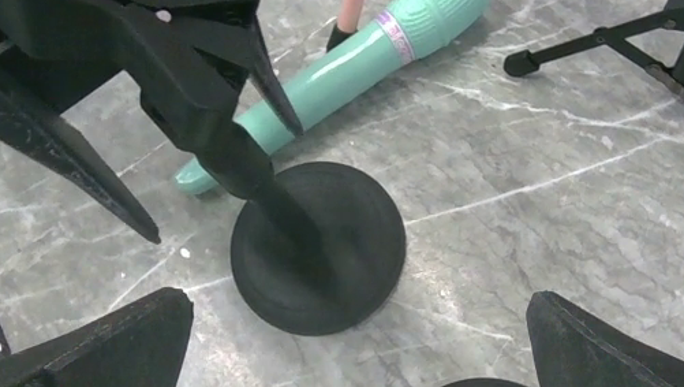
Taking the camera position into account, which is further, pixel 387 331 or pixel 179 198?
pixel 179 198

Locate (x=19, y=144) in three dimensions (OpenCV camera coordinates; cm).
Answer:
(-11.7, -1.8, 22.3)

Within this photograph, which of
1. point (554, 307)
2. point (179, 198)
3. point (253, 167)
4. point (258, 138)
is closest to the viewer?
point (554, 307)

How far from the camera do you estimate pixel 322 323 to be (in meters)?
0.348

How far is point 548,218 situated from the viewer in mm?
346

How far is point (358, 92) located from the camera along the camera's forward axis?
391 mm

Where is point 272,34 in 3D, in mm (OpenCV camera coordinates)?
(-51, -117, 450)

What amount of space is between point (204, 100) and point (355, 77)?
0.219m

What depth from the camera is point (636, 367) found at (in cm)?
8.8

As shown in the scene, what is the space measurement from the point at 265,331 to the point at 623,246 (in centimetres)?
21.7

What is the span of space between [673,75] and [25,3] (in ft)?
1.062

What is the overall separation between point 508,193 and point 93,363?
0.966 feet

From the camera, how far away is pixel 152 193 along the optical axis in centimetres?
42.2

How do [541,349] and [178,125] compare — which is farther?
[178,125]

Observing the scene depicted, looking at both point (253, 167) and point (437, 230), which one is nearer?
point (253, 167)

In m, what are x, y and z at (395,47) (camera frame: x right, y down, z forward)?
(0.034, -0.092, 0.380)

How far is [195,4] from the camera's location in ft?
0.672

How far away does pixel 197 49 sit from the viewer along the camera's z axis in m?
0.189

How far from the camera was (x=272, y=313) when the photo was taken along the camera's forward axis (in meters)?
0.358

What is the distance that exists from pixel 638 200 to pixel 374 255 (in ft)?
0.518

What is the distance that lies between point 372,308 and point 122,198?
0.528ft

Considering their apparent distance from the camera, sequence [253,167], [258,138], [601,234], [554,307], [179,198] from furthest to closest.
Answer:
[179,198], [258,138], [601,234], [253,167], [554,307]

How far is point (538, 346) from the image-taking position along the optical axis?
0.450ft
